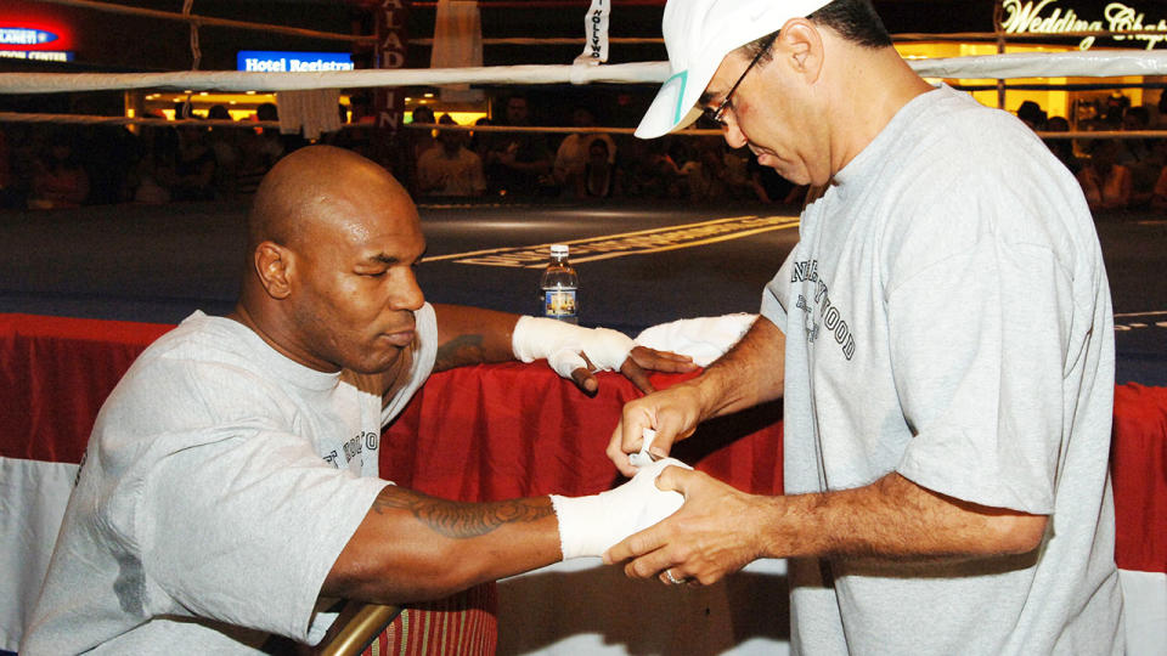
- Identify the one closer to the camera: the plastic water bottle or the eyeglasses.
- the eyeglasses
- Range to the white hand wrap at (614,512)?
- 1.59 meters
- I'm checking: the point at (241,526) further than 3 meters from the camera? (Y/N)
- N
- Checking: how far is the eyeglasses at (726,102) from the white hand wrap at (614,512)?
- 0.44 meters
